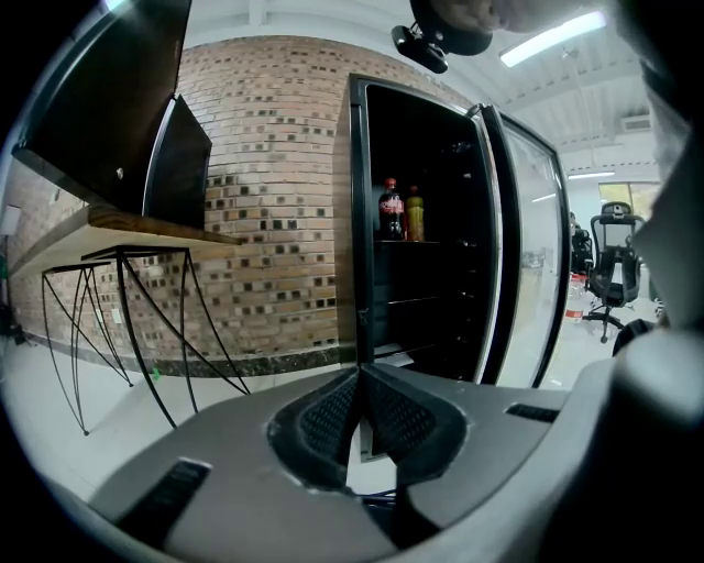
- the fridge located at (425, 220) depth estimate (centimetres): 53.2
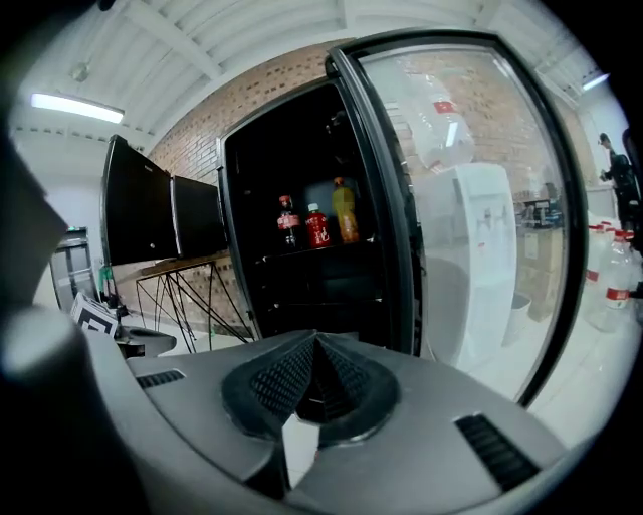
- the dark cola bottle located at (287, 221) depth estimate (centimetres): 39.2
